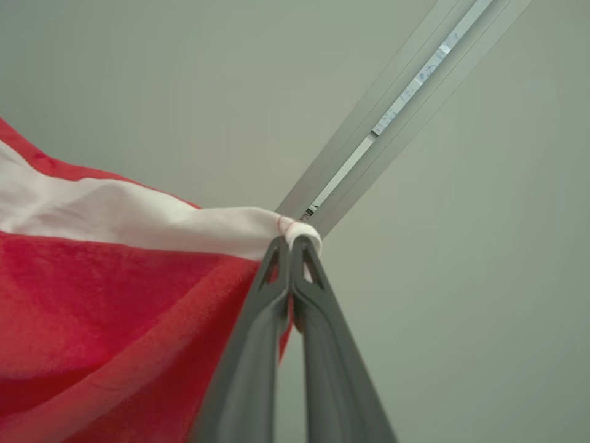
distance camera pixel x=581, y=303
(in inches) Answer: 17.3 in
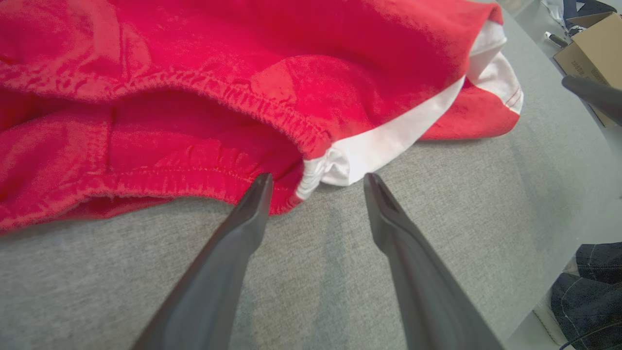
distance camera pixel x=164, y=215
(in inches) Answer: 4.2 in
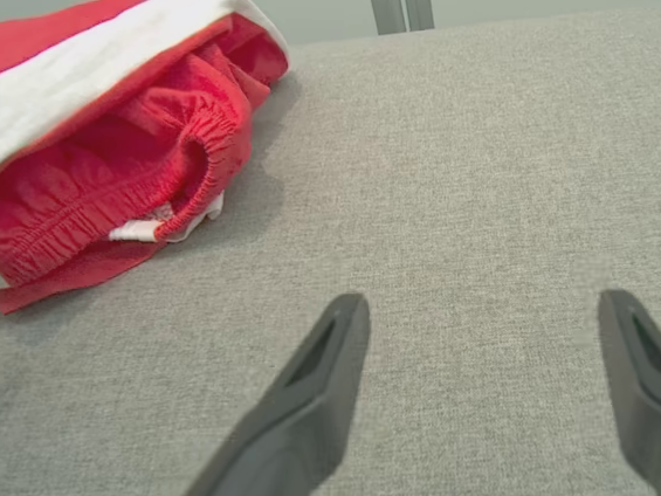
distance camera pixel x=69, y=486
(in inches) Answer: 8.7 in
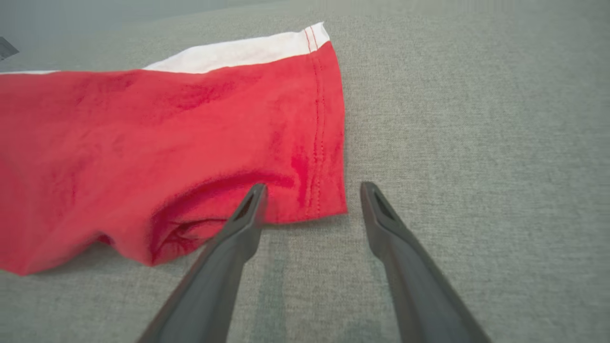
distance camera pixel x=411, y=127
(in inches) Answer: 5.8 in
